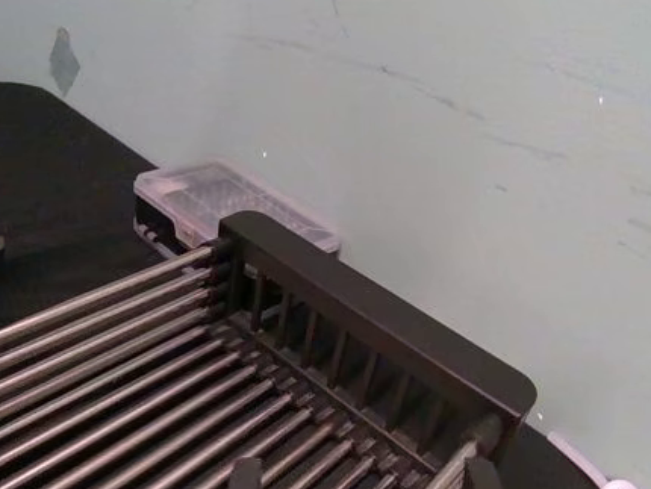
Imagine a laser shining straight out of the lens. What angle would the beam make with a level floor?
30 deg.
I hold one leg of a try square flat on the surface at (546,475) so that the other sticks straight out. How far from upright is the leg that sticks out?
0 deg.
